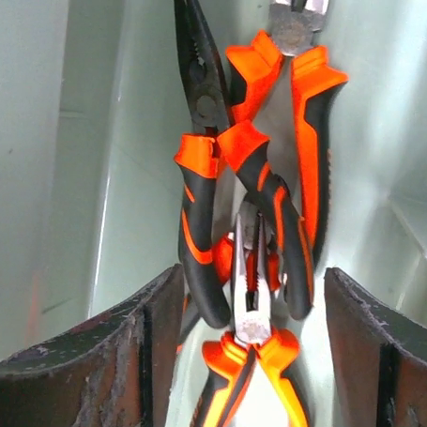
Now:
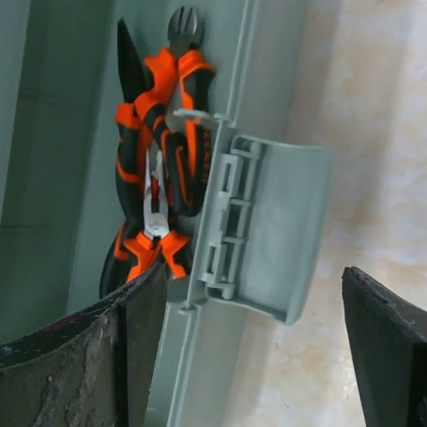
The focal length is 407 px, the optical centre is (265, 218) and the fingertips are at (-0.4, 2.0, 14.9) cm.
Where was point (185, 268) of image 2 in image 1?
[298, 396]
